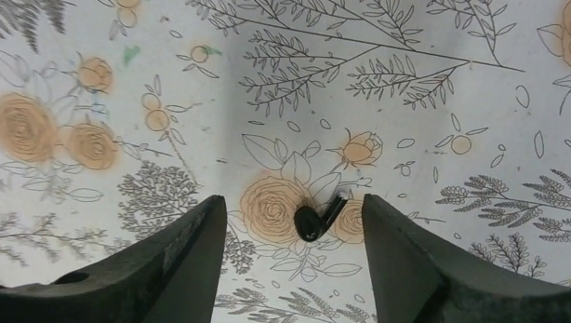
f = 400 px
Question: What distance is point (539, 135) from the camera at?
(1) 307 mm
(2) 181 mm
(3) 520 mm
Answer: (2) 181 mm

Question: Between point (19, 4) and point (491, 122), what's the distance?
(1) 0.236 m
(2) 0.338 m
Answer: (1) 0.236 m

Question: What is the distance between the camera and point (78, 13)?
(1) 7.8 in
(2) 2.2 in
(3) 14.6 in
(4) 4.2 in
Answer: (1) 7.8 in

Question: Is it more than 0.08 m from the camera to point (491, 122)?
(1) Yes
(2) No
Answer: (1) Yes

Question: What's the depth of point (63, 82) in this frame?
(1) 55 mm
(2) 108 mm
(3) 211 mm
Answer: (3) 211 mm

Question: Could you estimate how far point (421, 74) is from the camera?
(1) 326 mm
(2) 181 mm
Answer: (2) 181 mm

